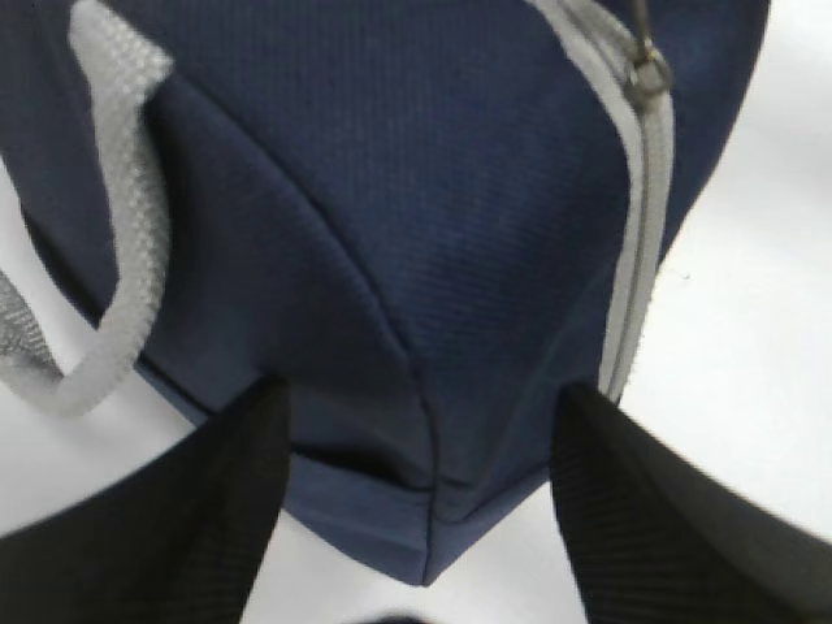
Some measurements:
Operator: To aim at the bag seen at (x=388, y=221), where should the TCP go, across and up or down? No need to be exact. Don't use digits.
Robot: left by one centimetre, up by five centimetres
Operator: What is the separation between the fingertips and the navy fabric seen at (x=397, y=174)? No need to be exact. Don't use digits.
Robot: six centimetres
